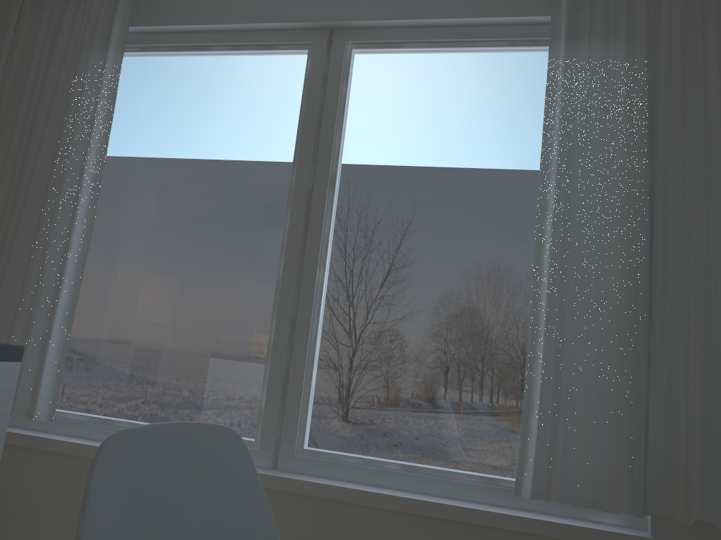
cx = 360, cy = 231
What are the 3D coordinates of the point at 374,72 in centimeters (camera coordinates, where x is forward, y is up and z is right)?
(278, 71, 6)

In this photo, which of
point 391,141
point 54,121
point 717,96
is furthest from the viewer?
point 54,121

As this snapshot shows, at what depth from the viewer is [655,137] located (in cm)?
231

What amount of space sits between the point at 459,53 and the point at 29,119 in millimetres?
2030

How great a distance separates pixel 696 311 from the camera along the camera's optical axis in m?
2.10

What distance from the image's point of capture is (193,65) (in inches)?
119

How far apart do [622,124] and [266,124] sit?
1502 mm

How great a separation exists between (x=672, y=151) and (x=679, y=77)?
28cm

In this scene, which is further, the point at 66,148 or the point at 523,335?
the point at 66,148

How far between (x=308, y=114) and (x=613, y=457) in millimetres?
1803

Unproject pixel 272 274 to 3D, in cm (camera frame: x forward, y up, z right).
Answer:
(268, -19, -38)

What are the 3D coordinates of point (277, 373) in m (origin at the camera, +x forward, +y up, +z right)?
(2.55, -0.58, -0.34)

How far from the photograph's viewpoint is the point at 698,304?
210cm

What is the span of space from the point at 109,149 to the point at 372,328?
1567mm

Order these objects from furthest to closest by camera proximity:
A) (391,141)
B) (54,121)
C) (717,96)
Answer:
(54,121), (391,141), (717,96)

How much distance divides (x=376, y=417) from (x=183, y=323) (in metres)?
0.94

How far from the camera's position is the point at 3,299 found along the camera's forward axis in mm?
2716

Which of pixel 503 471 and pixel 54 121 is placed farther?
pixel 54 121

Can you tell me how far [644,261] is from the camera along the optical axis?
85.1 inches

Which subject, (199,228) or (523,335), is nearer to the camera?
(523,335)

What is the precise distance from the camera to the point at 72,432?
8.85 feet

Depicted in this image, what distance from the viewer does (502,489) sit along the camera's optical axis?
2259 millimetres

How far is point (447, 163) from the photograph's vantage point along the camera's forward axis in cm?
261
